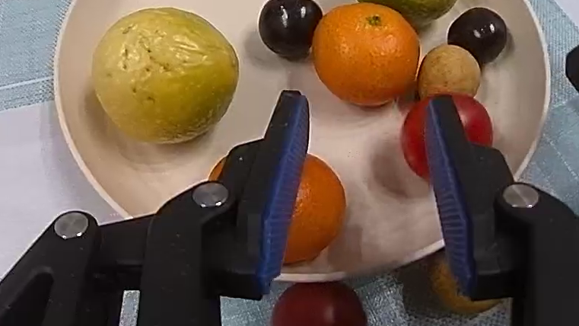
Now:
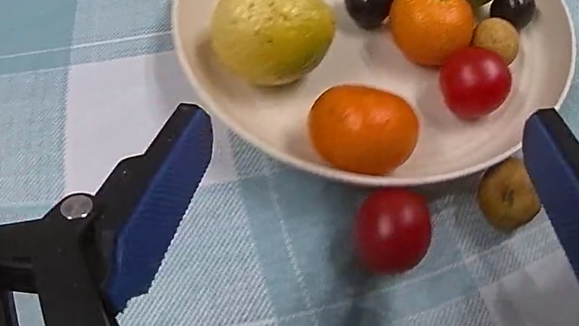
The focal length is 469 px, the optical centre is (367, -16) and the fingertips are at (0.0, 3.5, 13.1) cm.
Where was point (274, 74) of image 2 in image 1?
[165, 133]
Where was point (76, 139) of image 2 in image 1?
out of view
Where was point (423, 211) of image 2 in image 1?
[353, 306]
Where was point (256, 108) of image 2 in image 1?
[155, 171]
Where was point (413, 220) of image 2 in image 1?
out of view
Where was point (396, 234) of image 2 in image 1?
out of view
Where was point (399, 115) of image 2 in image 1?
[316, 181]
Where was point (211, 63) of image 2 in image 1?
[100, 117]
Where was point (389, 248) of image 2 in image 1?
out of view
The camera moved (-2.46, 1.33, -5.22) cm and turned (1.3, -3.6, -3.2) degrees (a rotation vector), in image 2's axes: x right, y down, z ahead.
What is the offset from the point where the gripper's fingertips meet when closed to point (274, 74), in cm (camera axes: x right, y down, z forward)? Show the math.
Match in image 1: (165, 133)
Lens distortion: too large to triangulate
Depth by eye ~ 21.1 cm
Right of the camera = (x - centre x) * depth / focal length = (274 - 367) * 21.1 / 469 = -4.2 cm
Down from the camera = (y - centre y) * depth / focal length = (74 - (-16)) * 21.1 / 469 = 4.0 cm
From the fingertips = (right, down, depth) - fingertips = (-4.2, 4.0, 21.1) - (0.0, 3.5, 13.1) = (-4.2, 0.5, 8.0) cm
Between the fingers? no
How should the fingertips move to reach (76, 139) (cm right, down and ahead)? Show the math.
Match in image 1: out of view, so can't triangulate
Depth by eye ~ 19.4 cm
Right of the camera ~ -14.7 cm
Down from the camera ~ 7.8 cm
From the fingertips = (right, down, depth) - fingertips = (-14.7, 7.8, 19.4) - (0.0, 3.5, 13.1) = (-14.7, 4.3, 6.3) cm
Between the fingers? no
